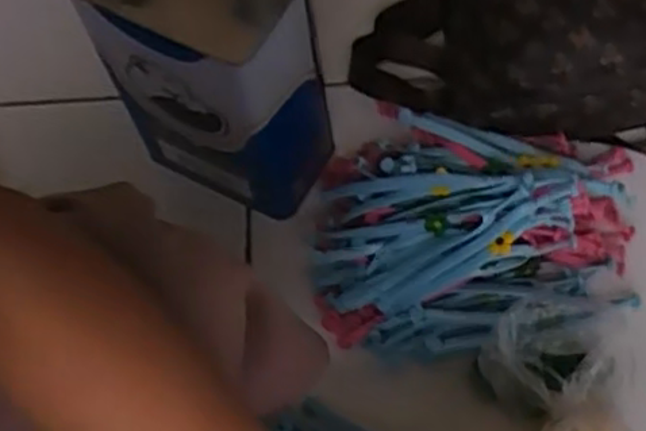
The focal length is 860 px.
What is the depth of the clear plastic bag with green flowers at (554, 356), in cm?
70.6
